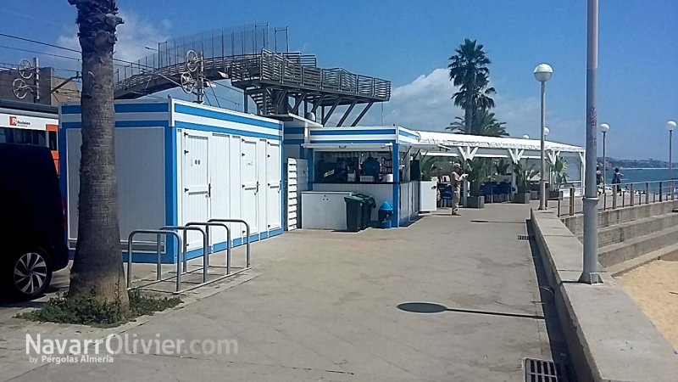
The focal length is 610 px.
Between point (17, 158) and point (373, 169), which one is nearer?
point (17, 158)

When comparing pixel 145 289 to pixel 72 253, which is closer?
pixel 145 289

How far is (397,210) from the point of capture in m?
17.4

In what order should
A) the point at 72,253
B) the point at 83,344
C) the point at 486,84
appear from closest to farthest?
the point at 83,344, the point at 72,253, the point at 486,84

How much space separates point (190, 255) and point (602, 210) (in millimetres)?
15701

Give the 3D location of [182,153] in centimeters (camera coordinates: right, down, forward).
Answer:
(-289, -70, 1134)

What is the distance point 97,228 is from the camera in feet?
23.5

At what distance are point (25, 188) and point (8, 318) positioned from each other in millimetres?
2116

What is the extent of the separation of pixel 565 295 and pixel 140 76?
32.6 metres

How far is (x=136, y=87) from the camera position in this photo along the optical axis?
1401 inches

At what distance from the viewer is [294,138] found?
1745cm

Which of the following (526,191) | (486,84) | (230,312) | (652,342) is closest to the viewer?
(652,342)

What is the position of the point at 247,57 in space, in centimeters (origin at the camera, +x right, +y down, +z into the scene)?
(-516, -755, 3472)

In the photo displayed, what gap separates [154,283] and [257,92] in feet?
90.9

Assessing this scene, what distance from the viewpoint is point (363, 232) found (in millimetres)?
16266

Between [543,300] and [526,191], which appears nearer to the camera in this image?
[543,300]

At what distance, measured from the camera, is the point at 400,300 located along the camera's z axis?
27.3 feet

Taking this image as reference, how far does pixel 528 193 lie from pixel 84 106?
2466 cm

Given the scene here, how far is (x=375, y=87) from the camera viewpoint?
43.7 m

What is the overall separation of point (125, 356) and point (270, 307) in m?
2.33

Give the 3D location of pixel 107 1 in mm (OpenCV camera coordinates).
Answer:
(-2729, -2230, 7223)

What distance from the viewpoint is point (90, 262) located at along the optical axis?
7.09 metres

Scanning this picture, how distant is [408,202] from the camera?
1927cm
